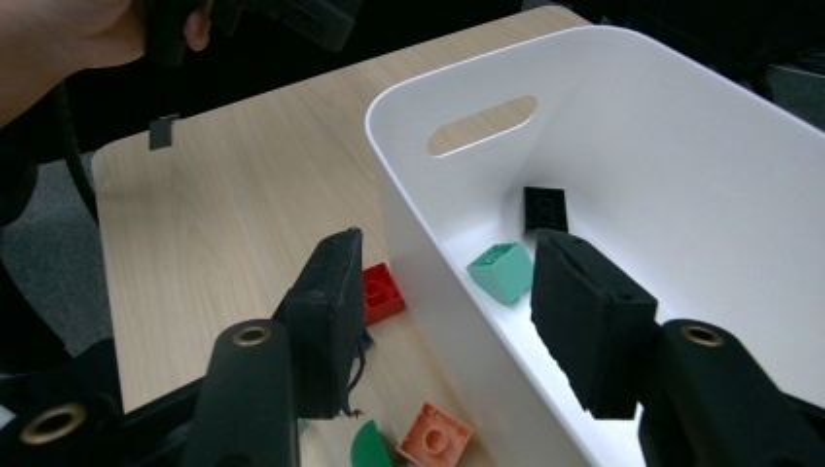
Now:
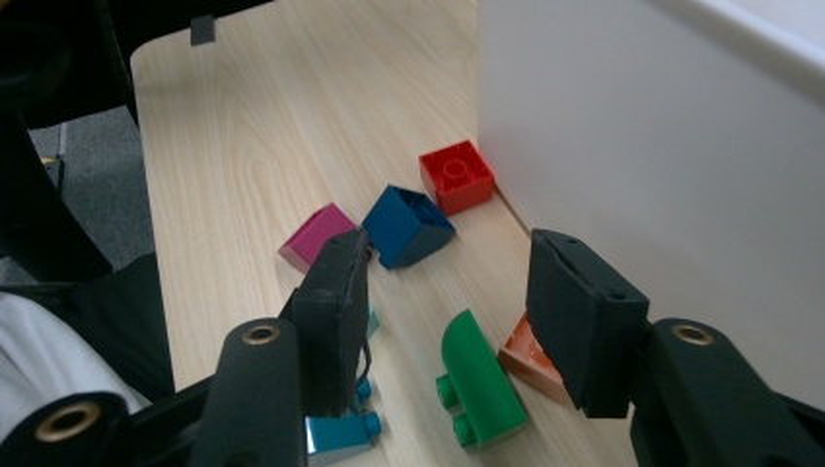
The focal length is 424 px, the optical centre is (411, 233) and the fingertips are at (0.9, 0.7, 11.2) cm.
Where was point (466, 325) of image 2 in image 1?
[369, 434]
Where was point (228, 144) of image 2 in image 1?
[183, 254]
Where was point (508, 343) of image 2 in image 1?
[403, 445]
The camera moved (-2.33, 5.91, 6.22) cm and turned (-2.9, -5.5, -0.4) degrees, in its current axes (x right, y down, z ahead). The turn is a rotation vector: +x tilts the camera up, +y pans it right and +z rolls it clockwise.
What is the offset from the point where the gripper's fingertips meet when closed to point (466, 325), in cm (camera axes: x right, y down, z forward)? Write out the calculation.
Match in image 1: (369, 434)
Lens distortion: small
Without the rotation = (369, 434) rotated by (2.9, 5.5, 0.4) degrees = (409, 407)
Disparity in y = 407 − 325 = 82 px
Pixels from centre = 407 − 233 = 174 px
Depth = (focal length × move down − pixels from centre × move ahead) / disparity = (424 × 5.91 − 174 × 6.22) / 82 = (2505.84 − 1082.28) / 82 = 1423.56 / 82 = 17.4 cm
Right of the camera = (x − centre x) × depth / focal length = (466 − 411) × 17.4 / 424 = 2.3 cm
Down from the camera = (y − centre y) × depth / focal length = (325 − 233) × 17.4 / 424 = 3.8 cm
From the fingertips = (right, down, depth) − fingertips = (2.3, 3.8, 17.4) − (0.9, 0.7, 11.2) = (1.4, 3.1, 6.2) cm
Between the fingers? no
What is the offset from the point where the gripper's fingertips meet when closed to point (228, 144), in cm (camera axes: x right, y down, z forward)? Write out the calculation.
Match in image 1: (183, 254)
Lens distortion: small
Without the rotation = (183, 254) rotated by (2.9, 5.5, 0.4) degrees = (233, 231)
Disparity in y = 231 − 144 = 87 px
Pixels from centre = 231 − 233 = -2 px
Depth = (focal length × move down − pixels from centre × move ahead) / disparity = (424 × 5.91 − (-2) × 6.22) / 87 = (2505.84 − (-12.44)) / 87 = 2518.28 / 87 = 28.9 cm
Right of the camera = (x − centre x) × depth / focal length = (228 − 411) × 28.9 / 424 = -12.5 cm
Down from the camera = (y − centre y) × depth / focal length = (144 − 233) × 28.9 / 424 = -6.1 cm
From the fingertips = (right, down, depth) − fingertips = (-12.5, -6.1, 28.9) − (0.9, 0.7, 11.2) = (-13.4, -6.8, 17.7) cm
Between the fingers? no
